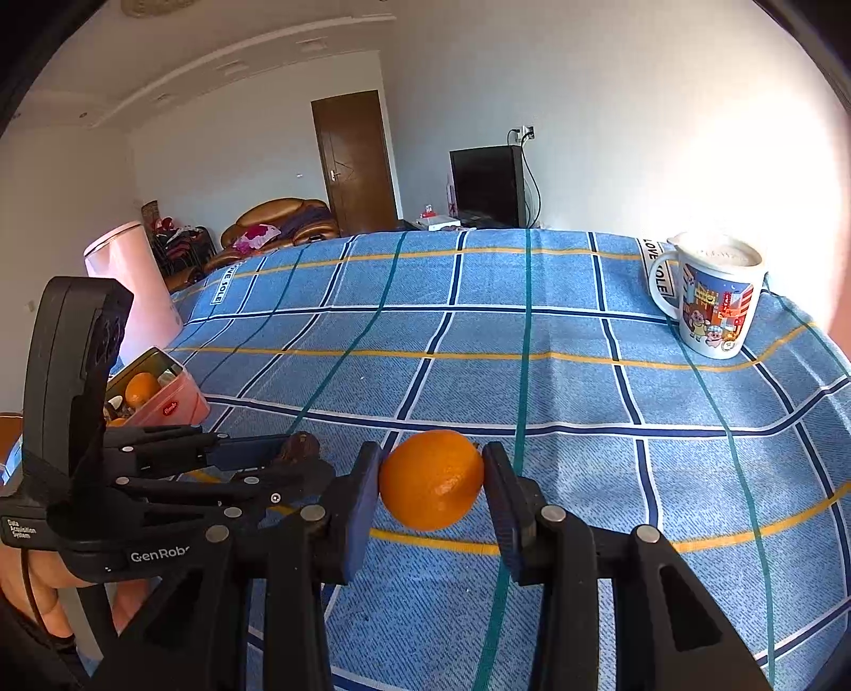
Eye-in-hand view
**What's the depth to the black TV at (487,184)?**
155 centimetres

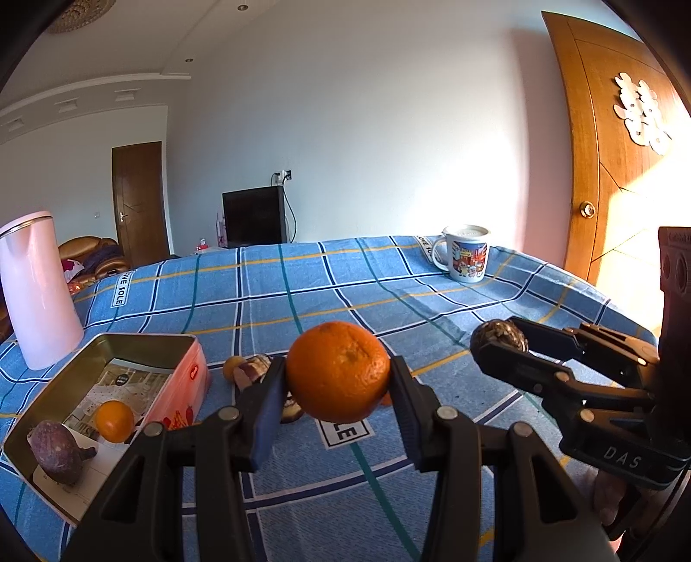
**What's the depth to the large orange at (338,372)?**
10 centimetres

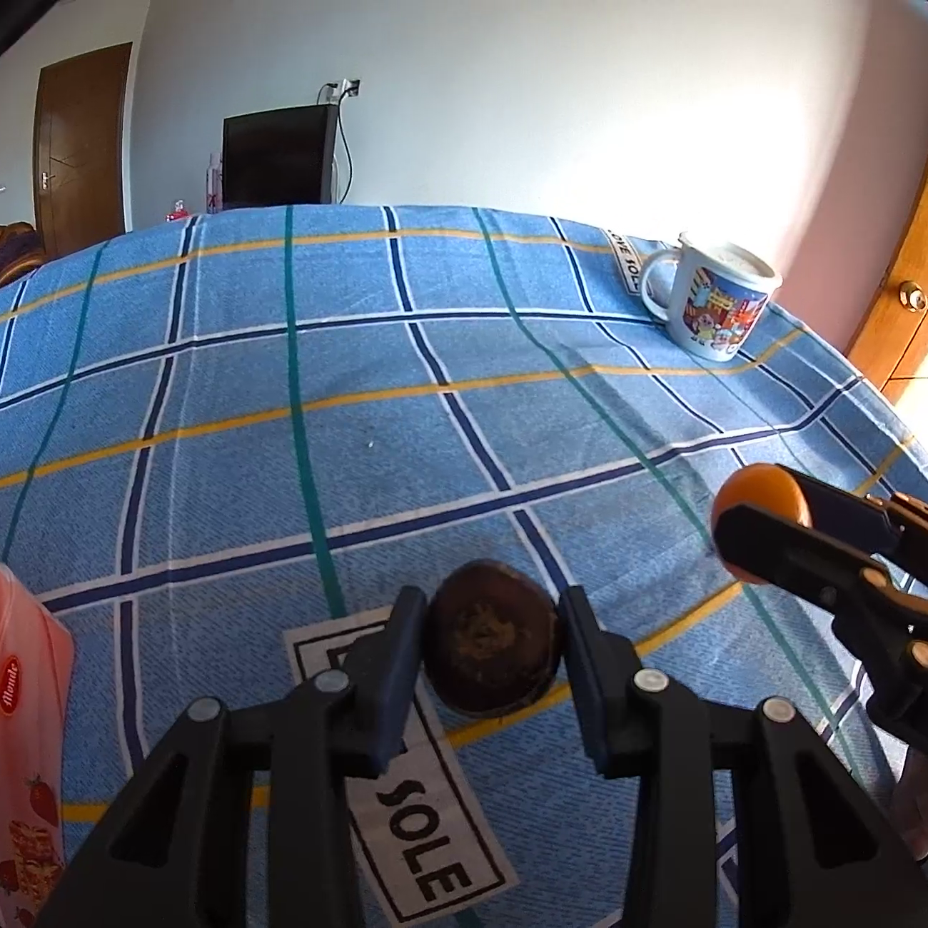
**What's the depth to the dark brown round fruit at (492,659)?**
10 centimetres

